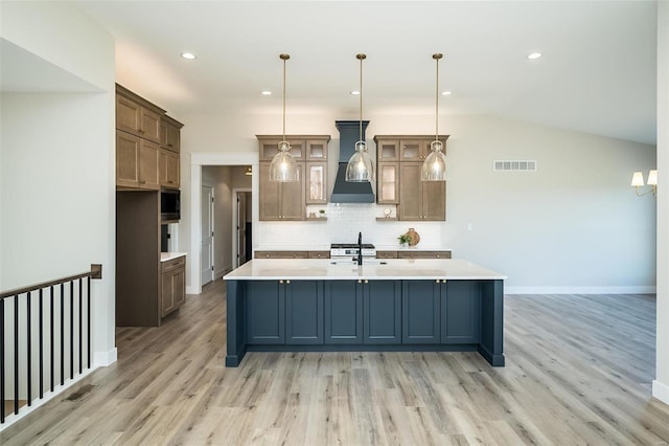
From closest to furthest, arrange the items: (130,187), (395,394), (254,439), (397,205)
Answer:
1. (254,439)
2. (395,394)
3. (130,187)
4. (397,205)

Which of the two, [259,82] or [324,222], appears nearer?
[259,82]

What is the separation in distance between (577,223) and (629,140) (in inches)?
65.1

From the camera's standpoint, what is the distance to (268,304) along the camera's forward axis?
376 cm

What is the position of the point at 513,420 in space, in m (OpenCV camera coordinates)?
(1.23, 1.35, 2.56)

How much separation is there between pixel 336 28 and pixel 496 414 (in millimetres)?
3381

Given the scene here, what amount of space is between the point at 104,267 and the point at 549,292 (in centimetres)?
655

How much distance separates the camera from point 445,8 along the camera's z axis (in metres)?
3.07

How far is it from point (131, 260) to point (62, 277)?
1.42m

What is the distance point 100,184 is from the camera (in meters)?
3.38

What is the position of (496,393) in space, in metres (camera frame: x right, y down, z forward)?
(1.27, 1.34, 2.96)

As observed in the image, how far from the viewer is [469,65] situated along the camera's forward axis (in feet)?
13.9

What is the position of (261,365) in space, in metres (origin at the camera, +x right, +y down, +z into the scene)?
(-0.68, 1.33, 3.50)

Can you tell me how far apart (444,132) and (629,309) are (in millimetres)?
3824

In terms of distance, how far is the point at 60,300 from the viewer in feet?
11.0

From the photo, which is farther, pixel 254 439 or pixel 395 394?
pixel 395 394

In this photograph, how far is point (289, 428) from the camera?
246 cm

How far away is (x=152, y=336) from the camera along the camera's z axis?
4.32 m

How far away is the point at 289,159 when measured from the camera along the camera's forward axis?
3.47 m

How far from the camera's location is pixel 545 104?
5.45 m

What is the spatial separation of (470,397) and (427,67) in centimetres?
343

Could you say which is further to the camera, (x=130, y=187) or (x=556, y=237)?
(x=556, y=237)

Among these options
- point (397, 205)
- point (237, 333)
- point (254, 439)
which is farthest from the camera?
point (397, 205)
